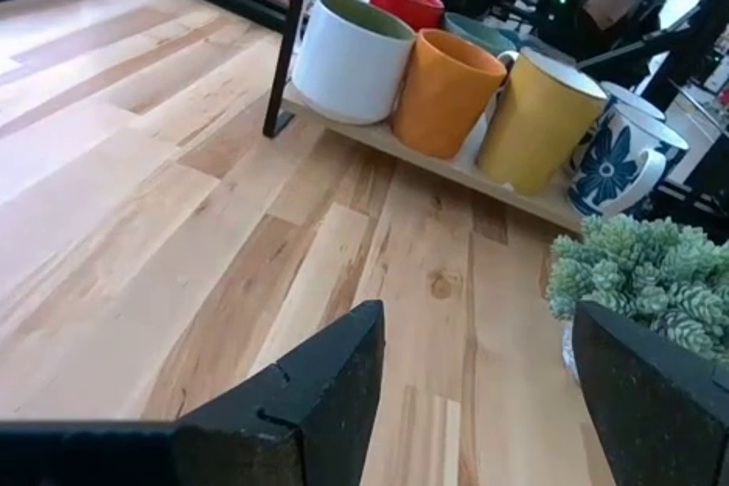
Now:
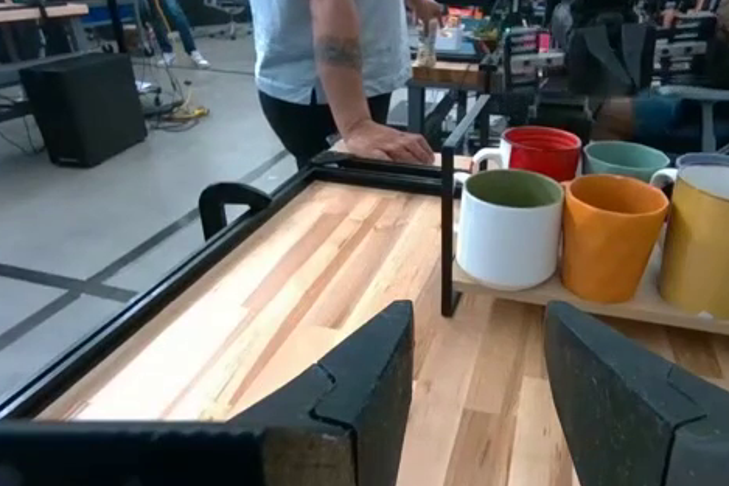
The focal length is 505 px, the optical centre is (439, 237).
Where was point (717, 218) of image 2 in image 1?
[542, 93]
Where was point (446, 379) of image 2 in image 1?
[254, 186]
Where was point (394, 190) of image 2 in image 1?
[237, 13]
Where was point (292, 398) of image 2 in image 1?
on the gripper
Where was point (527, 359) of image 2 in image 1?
[340, 191]
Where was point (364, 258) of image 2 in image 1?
[186, 62]
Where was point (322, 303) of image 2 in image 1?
[125, 86]
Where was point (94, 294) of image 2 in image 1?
out of view
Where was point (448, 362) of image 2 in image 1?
[259, 174]
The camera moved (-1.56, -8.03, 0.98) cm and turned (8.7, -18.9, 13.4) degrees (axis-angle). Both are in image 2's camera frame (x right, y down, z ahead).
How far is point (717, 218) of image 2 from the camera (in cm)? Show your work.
Match in image 1: (542, 93)
Lens distortion: small
With the camera's turn undone = (542, 93) rotated by (-8.7, 18.9, -13.4) degrees = (694, 119)
Parallax in y = 119 - 218 = -99 px
Pixels from centre = 119 - 237 = -118 px
Depth = (focal length × move down - pixels from centre × move ahead) / parallax = (505 × (-8.03) - (-118) × 0.98) / (-99) = (-4055.15 - (-115.64)) / (-99) = -3939.51 / (-99) = 39.8 cm
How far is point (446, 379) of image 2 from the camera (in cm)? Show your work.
Match in image 1: (254, 186)
Lens distortion: small
With the camera's turn undone = (254, 186) rotated by (-8.7, 18.9, -13.4) degrees = (429, 286)
Parallax in y = 286 - 379 = -93 px
Pixels from centre = 286 - 237 = 49 px
Depth = (focal length × move down - pixels from centre × move ahead) / parallax = (505 × (-8.03) - 49 × 0.98) / (-93) = (-4055.15 - 48.02) / (-93) = -4103.17 / (-93) = 44.1 cm
